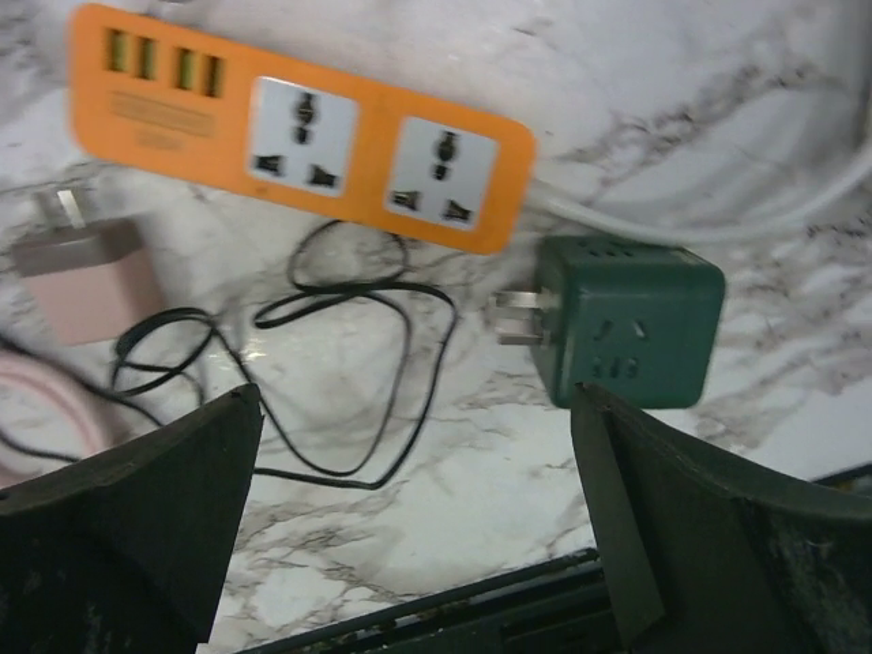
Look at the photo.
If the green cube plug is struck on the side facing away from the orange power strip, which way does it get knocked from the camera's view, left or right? Left
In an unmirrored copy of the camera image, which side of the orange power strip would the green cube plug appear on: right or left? Right
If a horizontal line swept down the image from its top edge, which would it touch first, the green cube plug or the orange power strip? The orange power strip
